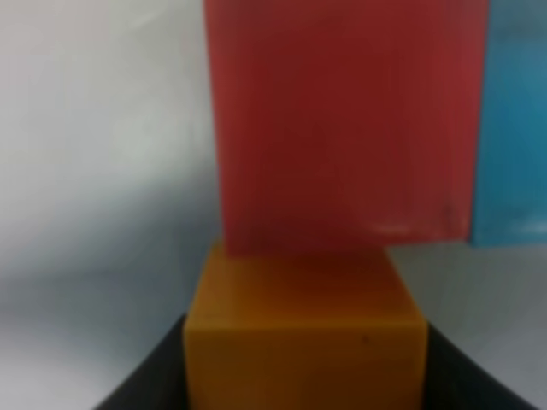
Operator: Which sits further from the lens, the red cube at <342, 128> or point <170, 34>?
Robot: point <170, 34>
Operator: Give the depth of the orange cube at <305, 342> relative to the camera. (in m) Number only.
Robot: 0.090
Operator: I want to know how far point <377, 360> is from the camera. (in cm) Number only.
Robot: 9.1
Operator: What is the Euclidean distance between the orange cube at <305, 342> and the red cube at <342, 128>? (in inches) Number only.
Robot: 1.5
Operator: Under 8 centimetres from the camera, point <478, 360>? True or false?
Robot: False.
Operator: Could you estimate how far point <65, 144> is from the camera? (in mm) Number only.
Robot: 116
